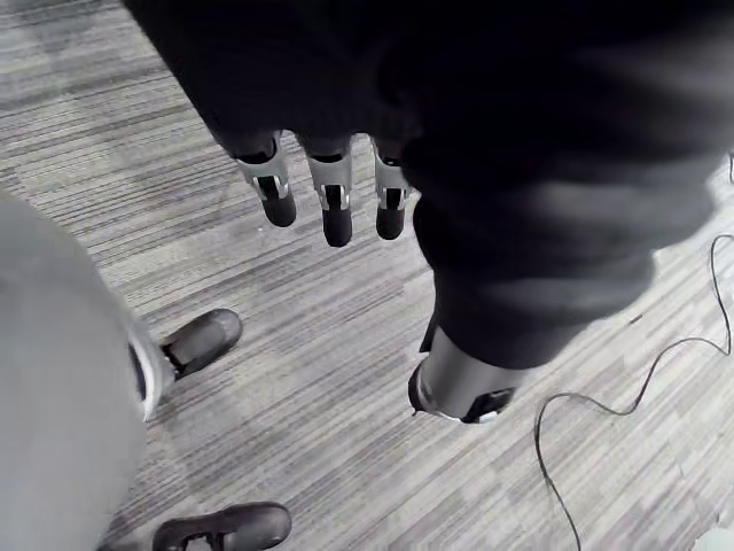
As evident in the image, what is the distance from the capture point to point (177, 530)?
521 mm

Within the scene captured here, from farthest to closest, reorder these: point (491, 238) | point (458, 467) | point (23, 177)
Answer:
point (458, 467) → point (23, 177) → point (491, 238)

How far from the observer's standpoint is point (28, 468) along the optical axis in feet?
0.472

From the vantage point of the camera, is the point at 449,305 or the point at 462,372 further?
the point at 462,372

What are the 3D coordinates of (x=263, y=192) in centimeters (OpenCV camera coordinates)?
(-5.1, -4.4, 15.8)

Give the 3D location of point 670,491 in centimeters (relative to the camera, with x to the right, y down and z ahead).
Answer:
(74.7, 51.4, 87.6)

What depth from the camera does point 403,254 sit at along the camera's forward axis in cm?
69.6

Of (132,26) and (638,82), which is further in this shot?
(132,26)

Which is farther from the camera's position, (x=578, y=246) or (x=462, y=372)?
(x=462, y=372)

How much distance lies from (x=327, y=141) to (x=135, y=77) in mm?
683

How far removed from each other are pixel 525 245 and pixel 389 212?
105 millimetres

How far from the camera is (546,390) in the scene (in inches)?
30.62

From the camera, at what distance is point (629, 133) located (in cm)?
4.5

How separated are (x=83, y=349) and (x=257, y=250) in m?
0.437

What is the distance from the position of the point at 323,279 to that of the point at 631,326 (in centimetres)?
78.8

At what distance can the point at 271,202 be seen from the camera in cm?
17.1

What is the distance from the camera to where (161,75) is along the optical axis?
59.3 centimetres

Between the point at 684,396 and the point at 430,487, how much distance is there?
0.765 meters

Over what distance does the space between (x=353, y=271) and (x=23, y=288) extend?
1.682 ft

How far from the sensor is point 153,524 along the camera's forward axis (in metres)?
0.527

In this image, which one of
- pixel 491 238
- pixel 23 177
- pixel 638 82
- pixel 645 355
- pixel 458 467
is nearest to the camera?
pixel 638 82

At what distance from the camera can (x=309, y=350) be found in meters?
0.623

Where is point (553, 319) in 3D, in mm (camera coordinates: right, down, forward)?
(36, 6, 71)
